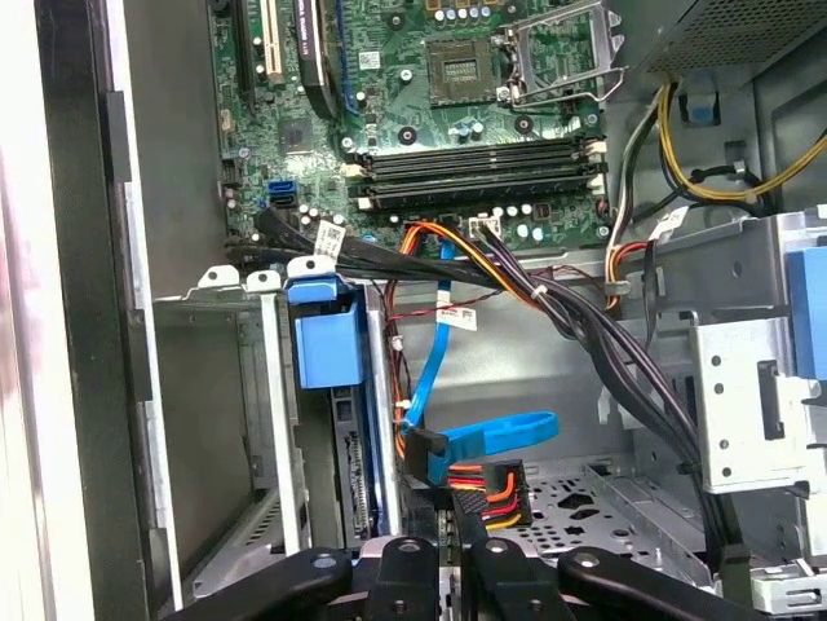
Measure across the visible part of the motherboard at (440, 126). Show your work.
Real span: about 24.4 cm
Edges: (220, 126), (601, 126)
Span in the image = 601 - 220 = 381 px
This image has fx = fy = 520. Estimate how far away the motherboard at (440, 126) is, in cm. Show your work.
Depth = focal length * real span / span in the image = 520 * 24.4 / 381 = 33.3 cm
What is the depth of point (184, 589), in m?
0.187
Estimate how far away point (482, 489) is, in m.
0.177
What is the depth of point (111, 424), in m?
0.171
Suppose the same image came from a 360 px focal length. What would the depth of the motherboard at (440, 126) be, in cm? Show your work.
Depth = focal length * real span / span in the image = 360 * 24.4 / 381 = 23.1 cm
